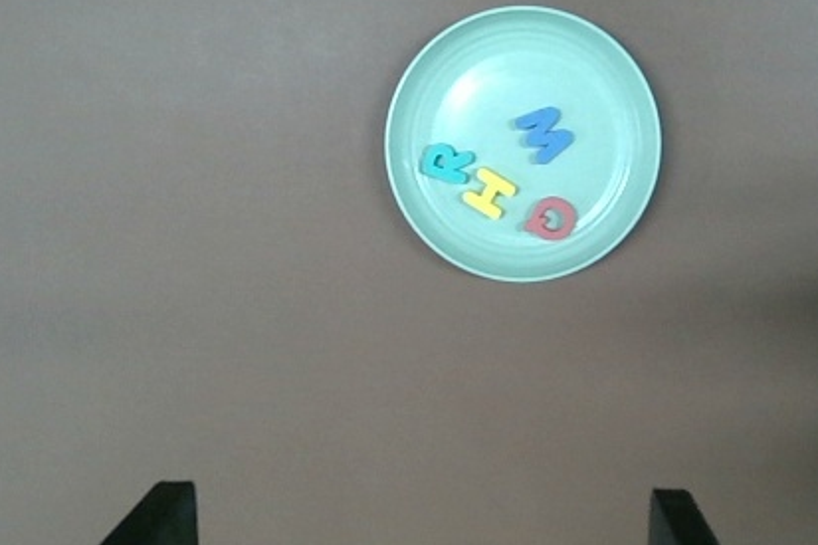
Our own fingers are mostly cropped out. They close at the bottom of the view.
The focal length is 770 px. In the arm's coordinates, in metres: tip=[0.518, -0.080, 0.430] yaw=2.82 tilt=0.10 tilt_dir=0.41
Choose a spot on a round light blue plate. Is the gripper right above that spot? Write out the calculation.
Round light blue plate: at (521, 94)
Where the gripper would land: (503, 230)
Gap right in the image ≈ 0.016 m
Gap up in the image ≈ 0.102 m
Image right, in the arm's axes = (cos(yaw), sin(yaw)) = (cos(2.82), sin(2.82)) = (-0.949, 0.316)
Image up, in the arm's axes = (-sin(yaw), cos(yaw)) = (-0.316, -0.949)
Move = gap right * image right + gap up * image up = 0.016 * (-0.949, 0.316) + 0.102 * (-0.316, -0.949) = (-0.047, -0.092) m
Goal = tip + move = (0.518, -0.080) + (-0.047, -0.092) = (0.471, -0.172) m
Length of the move = sqrt((-0.047)^2 + (-0.092)^2) = 0.103 m
Lined up (within 0.02 m)? 0.103 >= 0.02, so no
